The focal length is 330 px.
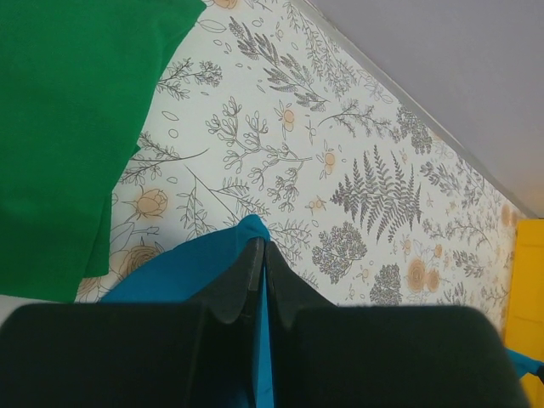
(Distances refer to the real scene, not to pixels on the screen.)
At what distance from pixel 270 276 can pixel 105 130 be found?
0.131m

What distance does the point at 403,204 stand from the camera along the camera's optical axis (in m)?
0.375

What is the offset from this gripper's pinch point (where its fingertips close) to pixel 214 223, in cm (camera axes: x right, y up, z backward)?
(-3.4, 0.6, -8.5)

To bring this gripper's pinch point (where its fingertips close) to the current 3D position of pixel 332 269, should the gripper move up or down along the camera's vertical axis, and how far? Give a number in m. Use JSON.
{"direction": "down", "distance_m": 0.039}

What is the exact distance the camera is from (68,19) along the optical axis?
166mm

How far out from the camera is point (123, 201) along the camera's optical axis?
199 millimetres

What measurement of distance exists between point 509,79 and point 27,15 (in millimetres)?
418

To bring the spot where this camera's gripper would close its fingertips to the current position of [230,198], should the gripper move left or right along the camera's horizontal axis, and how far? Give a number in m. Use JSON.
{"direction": "left", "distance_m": 0.024}

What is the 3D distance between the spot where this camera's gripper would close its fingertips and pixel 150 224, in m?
0.092

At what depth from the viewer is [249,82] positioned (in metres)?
0.253

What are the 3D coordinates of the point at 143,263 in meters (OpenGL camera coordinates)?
(-0.076, -0.035, -0.206)

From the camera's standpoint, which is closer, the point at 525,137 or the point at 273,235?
the point at 273,235

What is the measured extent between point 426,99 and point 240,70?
0.266 metres

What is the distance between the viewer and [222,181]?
23.9 centimetres

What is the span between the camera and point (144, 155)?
0.206 meters

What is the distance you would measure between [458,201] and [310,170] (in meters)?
0.282

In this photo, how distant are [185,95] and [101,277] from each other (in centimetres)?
12.6

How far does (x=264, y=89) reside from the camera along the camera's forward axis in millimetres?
261

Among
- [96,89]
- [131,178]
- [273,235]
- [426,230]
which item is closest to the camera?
[96,89]

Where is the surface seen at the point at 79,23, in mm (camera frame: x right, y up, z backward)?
(-95, 94, -168)

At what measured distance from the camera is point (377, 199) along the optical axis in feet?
1.136

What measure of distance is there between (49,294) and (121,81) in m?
0.117

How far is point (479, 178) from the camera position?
1.636 ft

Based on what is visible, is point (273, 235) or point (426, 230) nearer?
point (273, 235)

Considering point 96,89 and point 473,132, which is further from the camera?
point 473,132

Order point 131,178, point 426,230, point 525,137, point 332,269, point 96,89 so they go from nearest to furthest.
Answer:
1. point 96,89
2. point 131,178
3. point 332,269
4. point 426,230
5. point 525,137

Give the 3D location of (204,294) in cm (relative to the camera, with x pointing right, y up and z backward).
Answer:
(-1.6, -2.2, -8.5)
